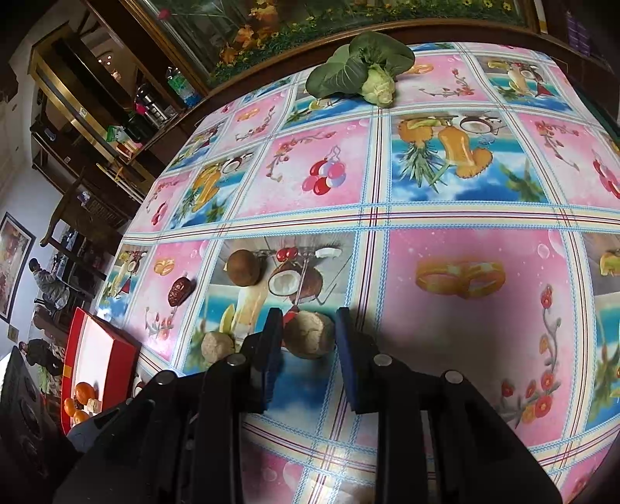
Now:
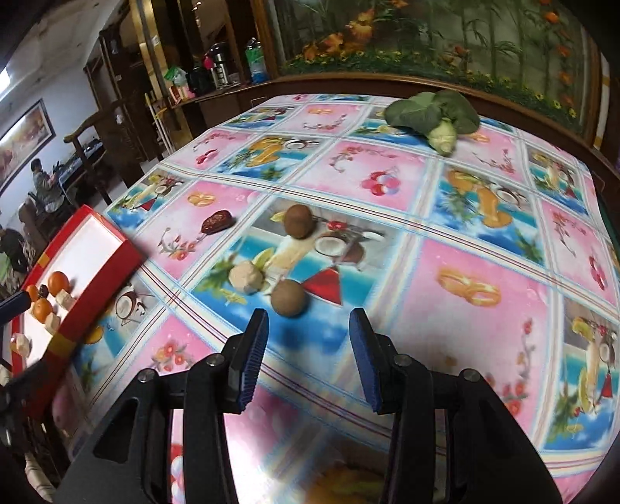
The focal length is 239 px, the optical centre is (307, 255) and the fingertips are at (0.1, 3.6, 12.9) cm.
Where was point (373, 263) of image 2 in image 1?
[335, 288]
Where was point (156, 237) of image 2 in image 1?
[142, 319]
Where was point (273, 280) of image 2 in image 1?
[242, 340]
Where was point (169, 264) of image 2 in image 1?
[159, 347]
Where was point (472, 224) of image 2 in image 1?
[444, 184]
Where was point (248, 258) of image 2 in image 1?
[215, 322]
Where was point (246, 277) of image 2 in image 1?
[214, 350]
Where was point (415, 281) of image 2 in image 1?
[389, 296]
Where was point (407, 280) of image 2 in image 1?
[378, 298]
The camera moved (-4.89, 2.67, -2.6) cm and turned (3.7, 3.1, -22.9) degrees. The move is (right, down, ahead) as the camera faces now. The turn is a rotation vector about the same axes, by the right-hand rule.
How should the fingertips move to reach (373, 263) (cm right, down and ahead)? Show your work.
Match in image 1: (335, 288)
Lens distortion: small
Without the rotation = (335, 288) rotated by (-3.7, -3.1, 22.9) degrees = (304, 309)
Disparity in x = 304 - 373 = -69 px
Pixels from centre = 304 - 307 = -3 px
Depth = (focal length * move right - pixels from centre * move ahead) / disparity = (239 * (-4.89) - (-3) * (-2.6)) / (-69) = (-1168.71 - 7.8) / (-69) = -1176.51 / (-69) = 17.1 cm
Right of the camera: about 4.9 cm
Down from the camera: about 0.6 cm
Offset = (right, down, depth) - fingertips = (4.9, 0.6, 17.1) - (0.1, 3.6, 12.9) = (4.8, -3.0, 4.2) cm
Would closing now pinch that exact spot? no
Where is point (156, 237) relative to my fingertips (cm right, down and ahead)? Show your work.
Match in image 1: (142, 319)
Lens distortion: too large to triangulate
Depth by eye: about 23.4 cm
Right of the camera: about -17.3 cm
Down from the camera: about -2.1 cm
Offset = (right, down, depth) - fingertips = (-17.3, -2.1, 23.4) - (0.1, 3.6, 12.9) = (-17.4, -5.7, 10.5) cm
Would closing now pinch that exact spot? no
